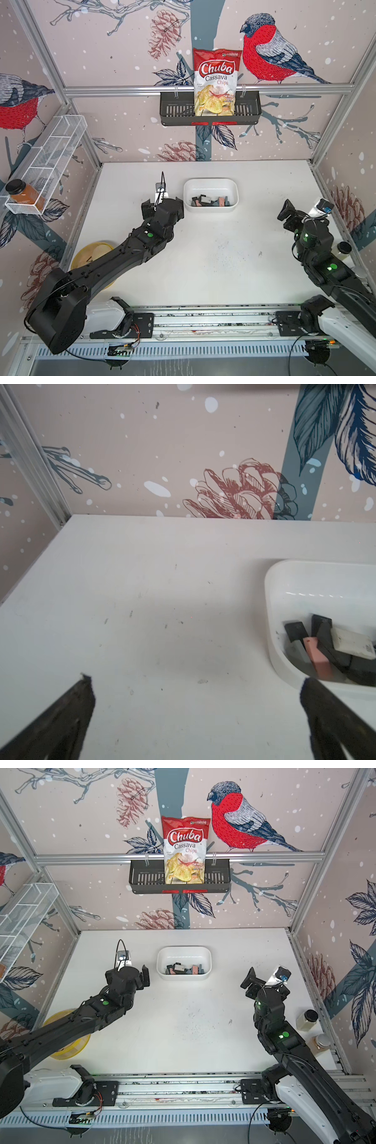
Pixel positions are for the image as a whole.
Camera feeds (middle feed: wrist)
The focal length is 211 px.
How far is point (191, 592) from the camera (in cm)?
36.6
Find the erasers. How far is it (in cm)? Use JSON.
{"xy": [366, 654], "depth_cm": 24.4}
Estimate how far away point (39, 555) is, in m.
0.523
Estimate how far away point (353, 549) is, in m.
0.409
